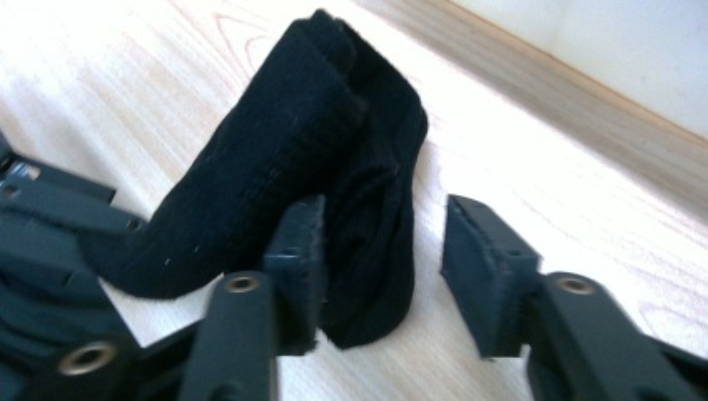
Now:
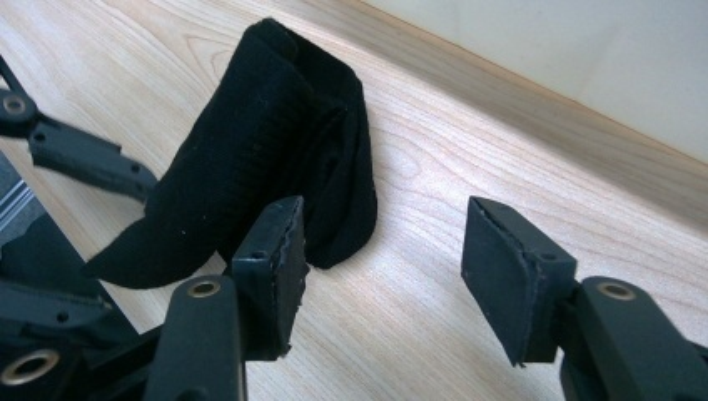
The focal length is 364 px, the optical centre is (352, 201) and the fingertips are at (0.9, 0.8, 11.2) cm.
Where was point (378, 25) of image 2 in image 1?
[447, 20]
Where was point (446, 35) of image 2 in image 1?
[535, 40]
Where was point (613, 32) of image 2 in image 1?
out of view
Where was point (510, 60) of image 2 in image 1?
[620, 80]
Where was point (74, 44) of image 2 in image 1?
[87, 15]
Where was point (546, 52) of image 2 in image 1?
[684, 76]
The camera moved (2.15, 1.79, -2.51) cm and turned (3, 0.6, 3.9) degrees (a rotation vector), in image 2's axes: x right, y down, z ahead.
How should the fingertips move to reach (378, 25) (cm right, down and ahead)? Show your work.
Match in image 1: (447, 20)
Lens distortion: small
Corrected for the turn = (447, 20) rotated by (-3, -0.6, -3.9) degrees = (429, 38)
Disparity in x = 429 - 378 = 51 px
Pixels from centre = 429 - 352 = 77 px
Depth = (focal length * move right - pixels from centre * move ahead) / disparity = (364 * 2.15 - 77 * (-2.51)) / 51 = (782.6 - (-193.27)) / 51 = 975.87 / 51 = 19.1 cm
Right of the camera = (x - centre x) * depth / focal length = (378 - 352) * 19.1 / 364 = 1.4 cm
Down from the camera = (y - centre y) * depth / focal length = (25 - 201) * 19.1 / 364 = -9.2 cm
Offset = (right, down, depth) - fingertips = (1.4, -9.2, 19.1) - (0.9, 0.8, 11.2) = (0.5, -10.0, 7.9) cm
Between the fingers? no
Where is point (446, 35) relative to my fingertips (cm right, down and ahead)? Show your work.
Match in image 1: (535, 40)
Lens distortion: small
Corrected for the turn = (535, 40) rotated by (-3, -0.6, -3.9) degrees = (516, 52)
Disparity in x = 516 - 446 = 70 px
Pixels from centre = 516 - 352 = 164 px
Depth = (focal length * move right - pixels from centre * move ahead) / disparity = (364 * 2.15 - 164 * (-2.51)) / 70 = (782.6 - (-411.64)) / 70 = 1194.24 / 70 = 17.1 cm
Right of the camera = (x - centre x) * depth / focal length = (446 - 352) * 17.1 / 364 = 4.4 cm
Down from the camera = (y - centre y) * depth / focal length = (35 - 201) * 17.1 / 364 = -7.8 cm
Offset = (right, down, depth) - fingertips = (4.4, -7.8, 17.1) - (0.9, 0.8, 11.2) = (3.5, -8.6, 5.9) cm
Between the fingers? no
